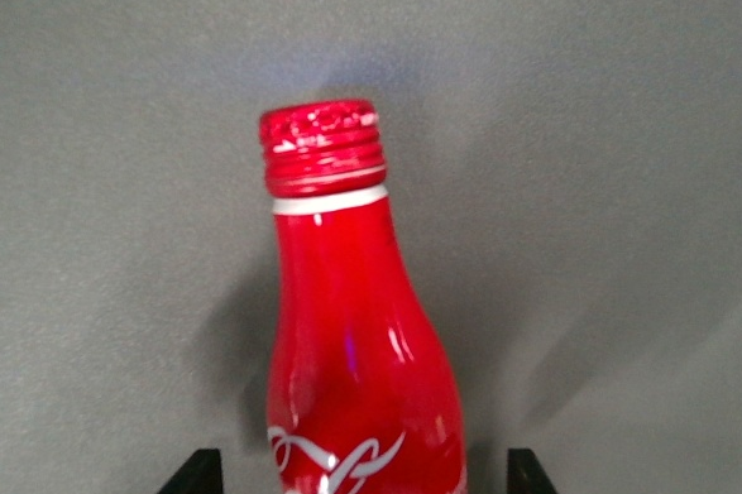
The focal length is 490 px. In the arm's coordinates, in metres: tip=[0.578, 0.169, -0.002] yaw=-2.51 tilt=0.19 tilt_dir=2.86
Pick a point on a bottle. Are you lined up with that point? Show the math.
Bottle: pixel (354, 368)
Where the gripper would land: (359, 458)
Offset right in the picture ≈ -0.001 m
Offset up in the picture ≈ 0.048 m
Picture right, in the arm's axes = (cos(yaw), sin(yaw)) = (cos(-2.51), sin(-2.51)) = (-0.807, -0.590)
Picture up, in the arm's axes = (-sin(yaw), cos(yaw)) = (0.590, -0.807)
Move = offset right × picture right + offset up × picture up = -0.001 × (-0.807, -0.590) + 0.048 × (0.590, -0.807) = (0.029, -0.038) m
Goal = tip + move = (0.578, 0.169) + (0.029, -0.038) = (0.607, 0.131) m
Length of the move = √(0.029² + (-0.038)²) = 0.048 m
Lined up (within 0.02 m)? 0.048 ≥ 0.02, so no
